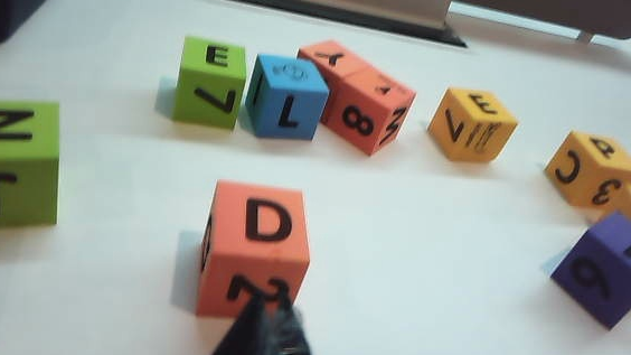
Is the green block at (213,81) further left than the gripper is? (yes/no) Answer: Yes.
Still short of the red-orange block at (254,245) after the jaws advance 6 centimetres straight ahead? (yes/no) Answer: Yes.
The green block at (213,81): still ahead of the fingertips after they advance 60 centimetres in the direction they face? (yes/no) Answer: No.
How far ahead of the fingertips, along the approach axis, is the yellow block at (471,124)? Answer: 32.3 centimetres.
